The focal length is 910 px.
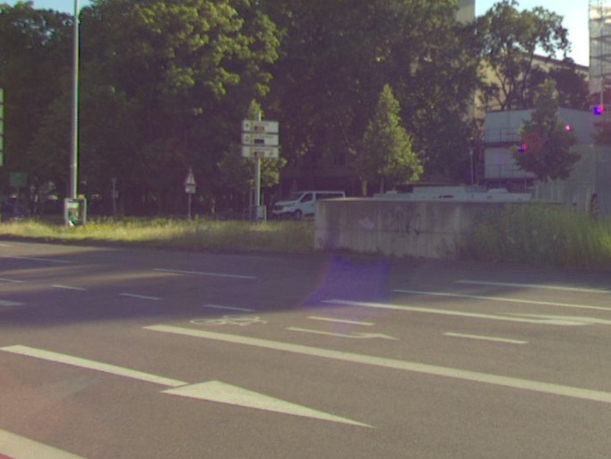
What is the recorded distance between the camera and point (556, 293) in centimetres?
1207

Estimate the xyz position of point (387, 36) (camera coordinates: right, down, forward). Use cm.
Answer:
(721, -1644, 7865)

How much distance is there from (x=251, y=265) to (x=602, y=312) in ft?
29.8

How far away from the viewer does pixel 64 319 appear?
11.4 metres

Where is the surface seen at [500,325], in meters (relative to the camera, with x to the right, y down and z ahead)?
(2.05, 0.98, 9.38)

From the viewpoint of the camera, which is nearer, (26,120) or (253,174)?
(253,174)

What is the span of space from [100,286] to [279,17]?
5875 cm

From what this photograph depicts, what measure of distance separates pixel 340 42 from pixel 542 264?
61.4 meters

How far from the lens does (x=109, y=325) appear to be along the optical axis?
35.0ft

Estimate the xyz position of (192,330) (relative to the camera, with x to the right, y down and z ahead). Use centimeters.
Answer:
(-117, 103, 994)

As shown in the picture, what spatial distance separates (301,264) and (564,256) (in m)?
5.48

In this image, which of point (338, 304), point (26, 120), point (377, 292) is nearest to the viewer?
point (338, 304)

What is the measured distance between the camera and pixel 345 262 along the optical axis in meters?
17.9

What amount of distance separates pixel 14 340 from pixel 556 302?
6.27 metres

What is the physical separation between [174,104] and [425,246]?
47.4 meters

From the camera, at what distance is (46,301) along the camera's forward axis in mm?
13231

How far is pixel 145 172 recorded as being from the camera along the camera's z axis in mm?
65738

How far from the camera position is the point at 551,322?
31.3 feet

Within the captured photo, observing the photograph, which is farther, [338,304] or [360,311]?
[338,304]

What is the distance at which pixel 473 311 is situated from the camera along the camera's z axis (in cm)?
1046

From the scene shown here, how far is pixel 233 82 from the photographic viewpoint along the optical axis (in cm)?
6243

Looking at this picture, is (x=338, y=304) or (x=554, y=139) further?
(x=554, y=139)

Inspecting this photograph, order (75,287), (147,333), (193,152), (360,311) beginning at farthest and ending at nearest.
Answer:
(193,152) → (75,287) → (360,311) → (147,333)
